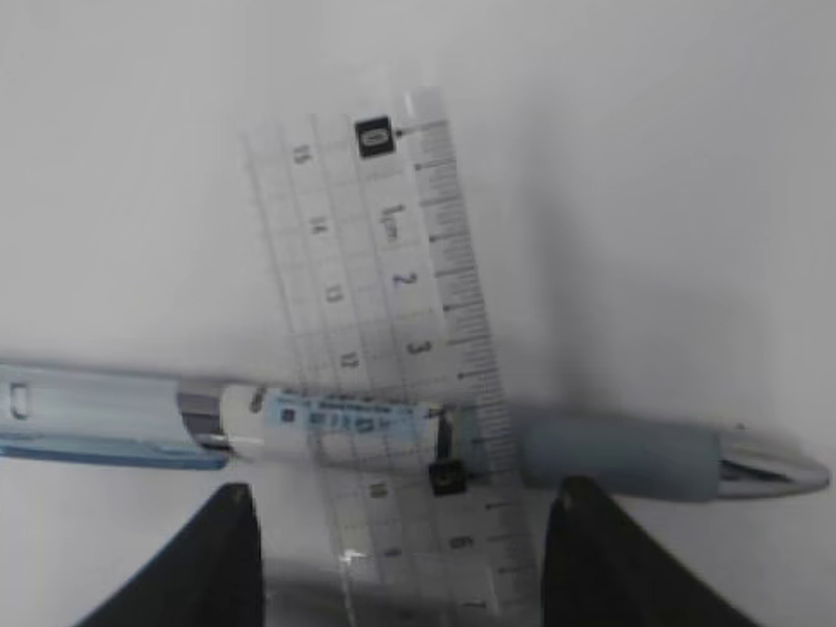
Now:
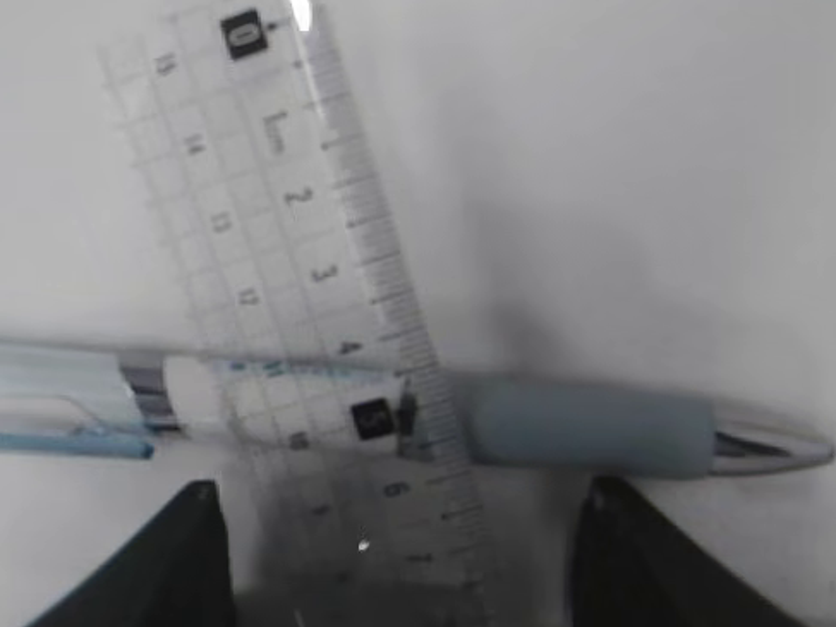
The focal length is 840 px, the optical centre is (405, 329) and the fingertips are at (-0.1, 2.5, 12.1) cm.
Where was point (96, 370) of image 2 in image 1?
[152, 395]
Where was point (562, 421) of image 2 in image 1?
[589, 450]
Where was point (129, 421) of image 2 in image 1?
[180, 440]
